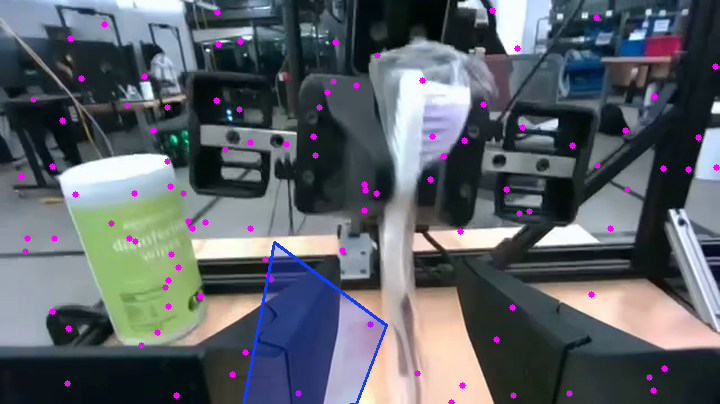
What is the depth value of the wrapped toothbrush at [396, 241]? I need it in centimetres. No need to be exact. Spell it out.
ten centimetres
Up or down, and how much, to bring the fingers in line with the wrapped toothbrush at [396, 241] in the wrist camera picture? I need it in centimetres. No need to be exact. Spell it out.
one centimetre up
